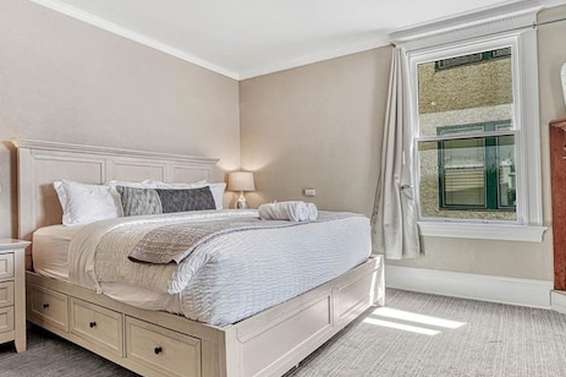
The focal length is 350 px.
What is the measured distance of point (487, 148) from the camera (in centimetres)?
338

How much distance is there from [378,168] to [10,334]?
344 centimetres

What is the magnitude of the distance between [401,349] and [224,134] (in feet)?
11.4

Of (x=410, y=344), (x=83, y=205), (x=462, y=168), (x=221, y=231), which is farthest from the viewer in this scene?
(x=462, y=168)

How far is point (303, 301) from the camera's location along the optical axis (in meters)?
2.05

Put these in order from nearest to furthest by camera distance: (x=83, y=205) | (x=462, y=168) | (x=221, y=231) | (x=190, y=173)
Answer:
(x=221, y=231) < (x=83, y=205) < (x=462, y=168) < (x=190, y=173)

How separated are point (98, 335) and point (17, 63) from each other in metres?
2.27

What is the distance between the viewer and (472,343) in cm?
236

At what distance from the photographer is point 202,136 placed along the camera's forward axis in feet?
14.8

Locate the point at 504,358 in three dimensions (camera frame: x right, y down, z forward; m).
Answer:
(1.38, 1.06, 2.13)

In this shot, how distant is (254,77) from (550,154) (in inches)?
140

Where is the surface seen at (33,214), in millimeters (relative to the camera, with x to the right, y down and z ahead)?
(-1966, 209, 2871)

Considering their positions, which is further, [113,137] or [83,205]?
[113,137]

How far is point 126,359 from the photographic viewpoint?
77.0 inches

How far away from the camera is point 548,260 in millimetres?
3021

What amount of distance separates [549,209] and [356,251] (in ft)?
6.02

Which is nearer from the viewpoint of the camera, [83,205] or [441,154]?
[83,205]

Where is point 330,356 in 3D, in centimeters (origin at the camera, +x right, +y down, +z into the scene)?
(31, 108, 223)

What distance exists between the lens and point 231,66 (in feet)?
15.5

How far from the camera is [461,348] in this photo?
2288 mm

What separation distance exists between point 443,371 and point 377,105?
2.75 metres

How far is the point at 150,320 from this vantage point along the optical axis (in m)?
1.80

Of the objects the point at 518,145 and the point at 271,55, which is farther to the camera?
the point at 271,55
